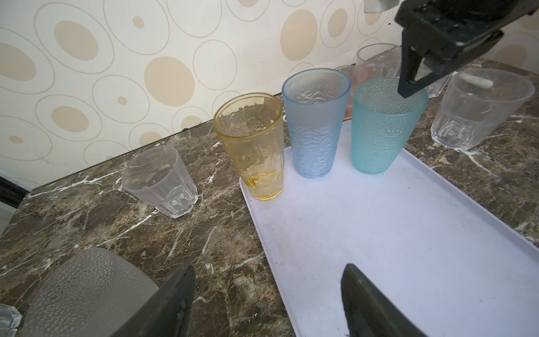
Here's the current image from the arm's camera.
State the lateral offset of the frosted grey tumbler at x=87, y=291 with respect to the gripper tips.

16.5 cm to the left

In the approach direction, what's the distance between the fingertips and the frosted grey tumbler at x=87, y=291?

~4.9 cm

